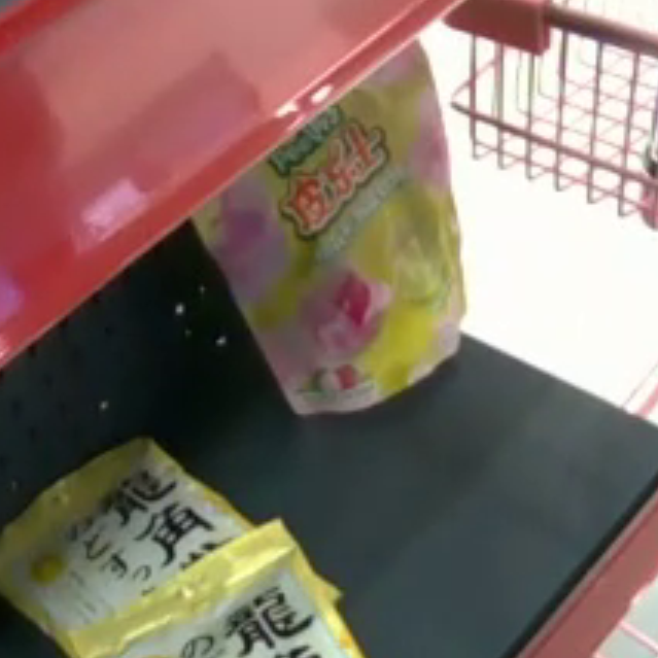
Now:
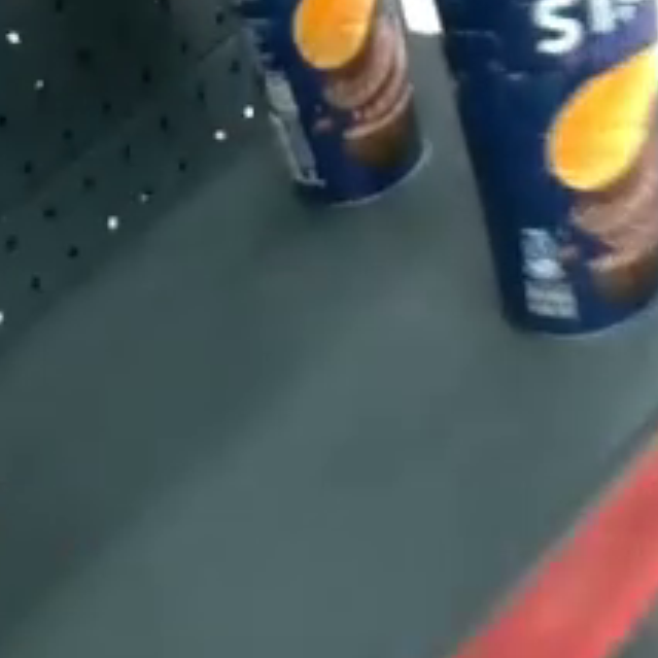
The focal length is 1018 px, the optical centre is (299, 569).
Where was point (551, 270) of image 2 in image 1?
out of view
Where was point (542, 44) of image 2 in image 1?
out of view
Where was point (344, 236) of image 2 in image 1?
out of view
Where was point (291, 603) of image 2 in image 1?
out of view
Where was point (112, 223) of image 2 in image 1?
out of view
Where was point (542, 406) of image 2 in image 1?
out of view
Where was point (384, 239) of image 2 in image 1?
out of view
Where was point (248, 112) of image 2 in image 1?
out of view
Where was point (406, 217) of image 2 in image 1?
out of view
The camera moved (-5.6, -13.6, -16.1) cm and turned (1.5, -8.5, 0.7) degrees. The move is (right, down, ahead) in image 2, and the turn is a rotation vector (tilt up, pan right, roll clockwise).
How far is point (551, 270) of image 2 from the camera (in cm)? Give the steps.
Match in image 1: out of view, so can't triangulate
Depth ≈ 37.2 cm
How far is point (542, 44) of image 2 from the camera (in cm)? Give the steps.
Match in image 1: out of view, so can't triangulate
Depth ≈ 30.3 cm
